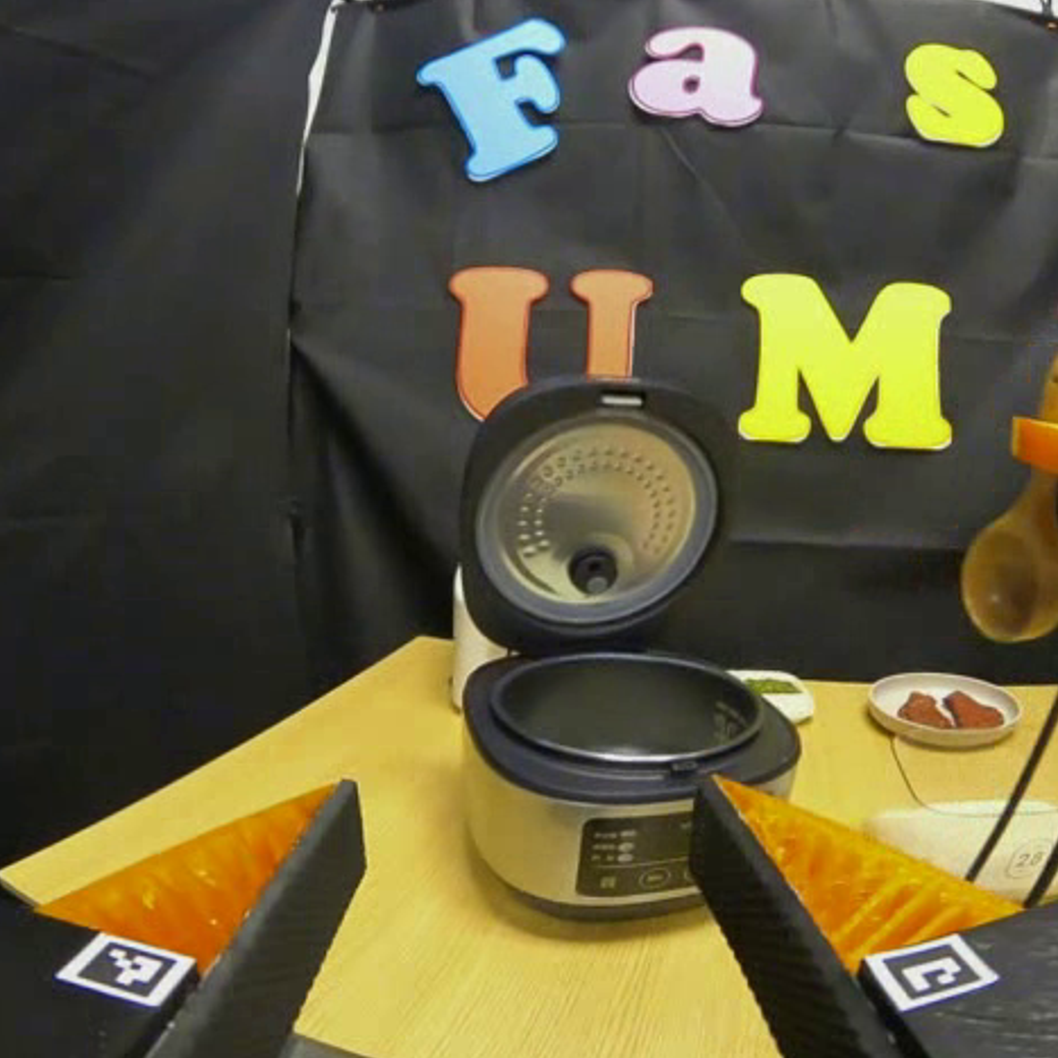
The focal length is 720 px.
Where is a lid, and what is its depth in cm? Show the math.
Location: (594, 454)
Endpoints: (460, 508), (720, 522)
Span in the image = √((720 - 460)² + (522 - 508)²) = 260 px
Actual span ≈ 19.9 cm
Depth = focal length · actual span / span in the image = 720 · 19.9 / 260 = 55.1 cm
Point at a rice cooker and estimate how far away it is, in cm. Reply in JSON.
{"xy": [615, 719], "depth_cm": 50.6}
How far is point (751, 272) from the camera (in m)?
1.055
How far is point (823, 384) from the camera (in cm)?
103.9
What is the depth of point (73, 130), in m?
0.695
